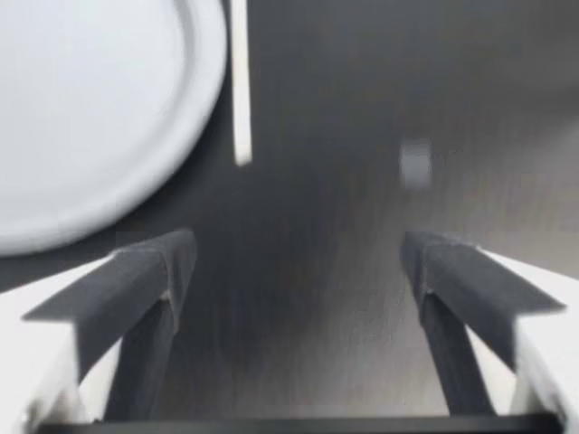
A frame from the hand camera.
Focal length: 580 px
Question: Need depth of the surface at (x=358, y=31) from the camera. Give it in m. Leave out the unit.
Answer: 0.385

Question: Need depth of the plate at pixel (x=82, y=118) from the camera. Give it in m. Leave out the unit.
Answer: 0.355

Question: Need depth of the surface at (x=272, y=38) from the camera. Give it in m. Leave out the unit.
Answer: 0.380

